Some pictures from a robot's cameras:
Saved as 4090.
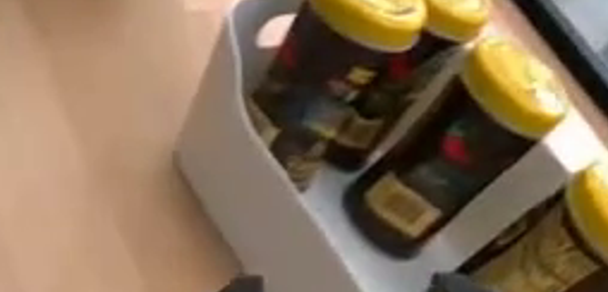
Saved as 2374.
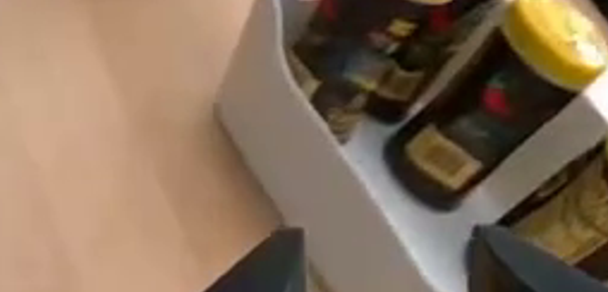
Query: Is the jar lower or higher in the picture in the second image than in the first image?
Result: Higher
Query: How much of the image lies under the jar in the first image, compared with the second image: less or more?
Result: Less
